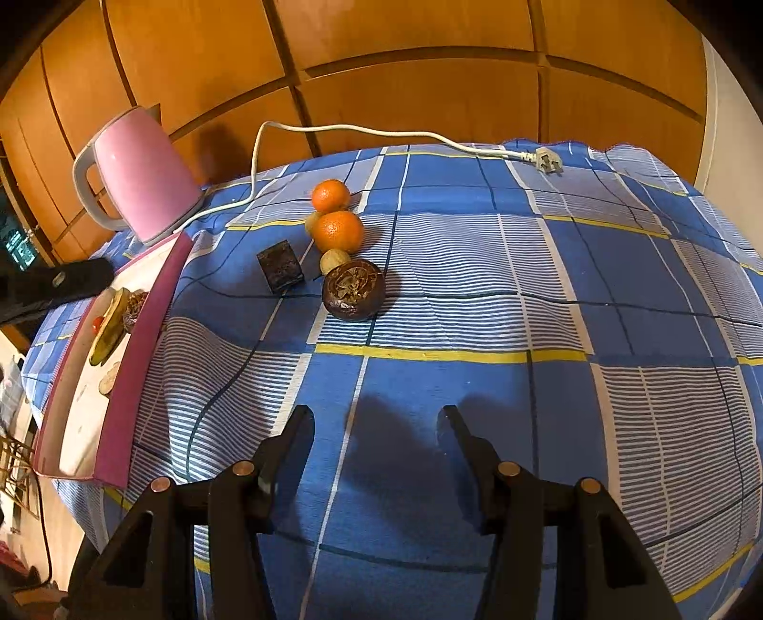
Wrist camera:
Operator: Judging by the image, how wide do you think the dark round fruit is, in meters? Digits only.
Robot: 0.040
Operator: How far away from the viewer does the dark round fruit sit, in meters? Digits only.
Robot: 0.177
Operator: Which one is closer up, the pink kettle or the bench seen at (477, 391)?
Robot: bench
